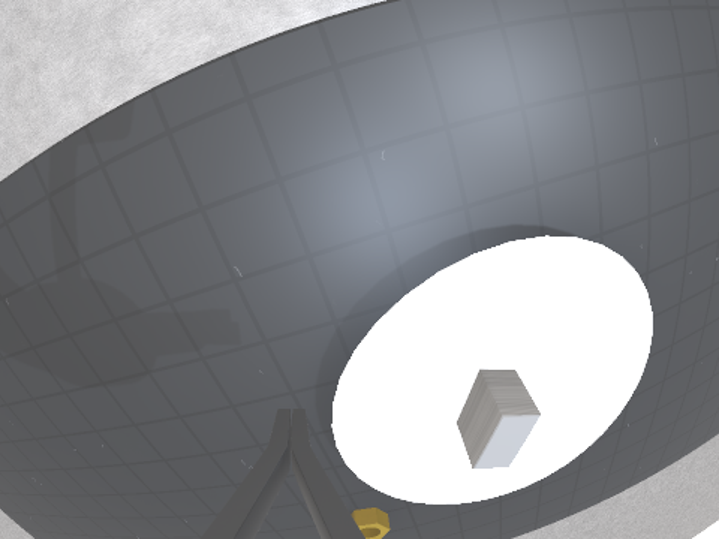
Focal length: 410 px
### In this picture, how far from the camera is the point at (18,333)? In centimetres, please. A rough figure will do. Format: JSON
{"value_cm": 21}

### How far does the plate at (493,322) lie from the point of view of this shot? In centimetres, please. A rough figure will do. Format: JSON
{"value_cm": 23}

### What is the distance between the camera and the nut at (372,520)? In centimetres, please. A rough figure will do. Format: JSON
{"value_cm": 30}

